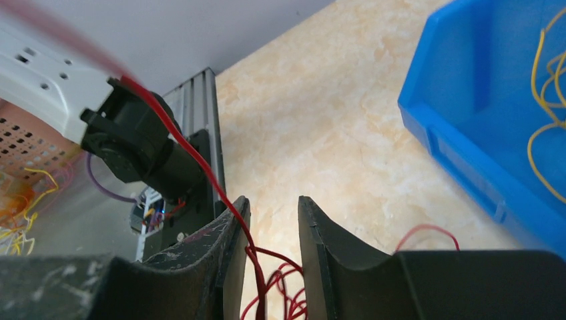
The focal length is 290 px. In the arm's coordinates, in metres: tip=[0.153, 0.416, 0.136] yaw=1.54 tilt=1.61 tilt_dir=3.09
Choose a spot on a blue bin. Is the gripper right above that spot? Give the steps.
Blue bin: at (472, 113)
Spot straight below the gripper: (344, 281)
Error right in the picture ≈ 0.140 m
Error up in the picture ≈ 0.117 m
Picture right, in the arm's axes = (cos(yaw), sin(yaw)) = (cos(1.54), sin(1.54)) = (0.031, 1.000)
Picture up, in the arm's axes = (-sin(yaw), cos(yaw)) = (-1.000, 0.031)
Move = error right * picture right + error up * picture up = 0.140 * (0.031, 1.000) + 0.117 * (-1.000, 0.031) = (-0.113, 0.144) m
Target = tip + move = (0.153, 0.416) + (-0.113, 0.144) = (0.040, 0.560) m
Length of the move = sqrt((-0.113)^2 + 0.144^2) = 0.183 m
Lined up (within 0.02 m)? 0.183 >= 0.02, so no
